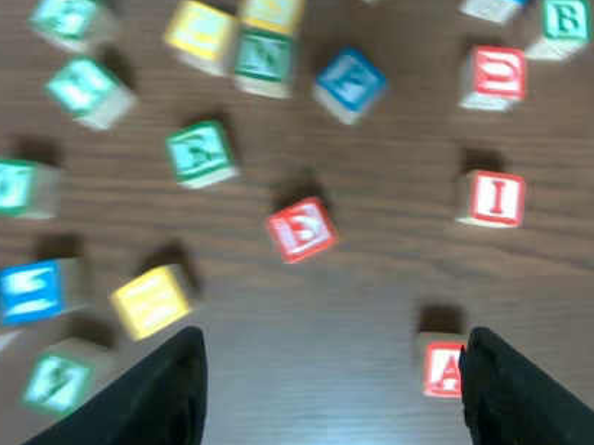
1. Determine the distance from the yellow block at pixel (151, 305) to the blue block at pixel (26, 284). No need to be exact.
Looks like 7 centimetres.
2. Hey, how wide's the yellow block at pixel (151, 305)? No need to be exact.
Maybe 4 centimetres.
